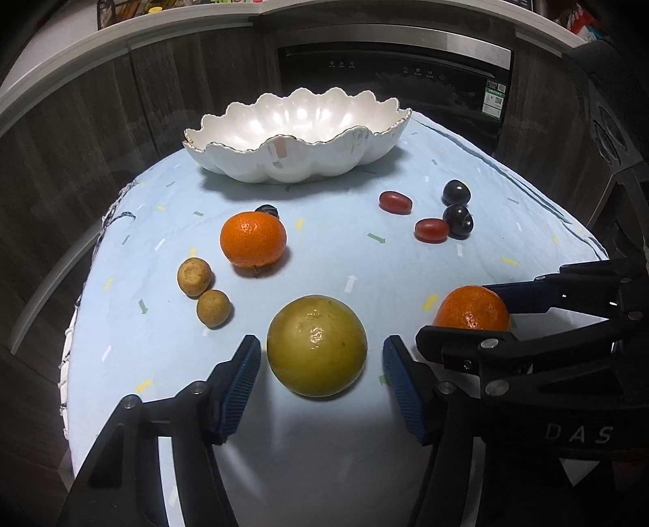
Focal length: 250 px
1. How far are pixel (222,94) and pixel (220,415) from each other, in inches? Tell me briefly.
The actual distance between pixel (222,94) and pixel (220,415) is close to 27.0 inches.
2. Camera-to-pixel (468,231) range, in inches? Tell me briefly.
The depth of pixel (468,231) is 7.0 inches.
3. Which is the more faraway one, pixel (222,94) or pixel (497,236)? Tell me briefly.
Of the two, pixel (222,94) and pixel (497,236), the farther is pixel (222,94).
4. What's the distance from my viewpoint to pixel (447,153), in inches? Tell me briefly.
The distance from the camera to pixel (447,153) is 11.7 inches.
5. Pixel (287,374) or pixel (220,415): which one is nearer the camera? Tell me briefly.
Looking at pixel (287,374) and pixel (220,415), what sits nearer the lens is pixel (220,415).
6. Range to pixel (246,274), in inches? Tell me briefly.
Along the camera's viewing axis, pixel (246,274) is 6.9 inches out.
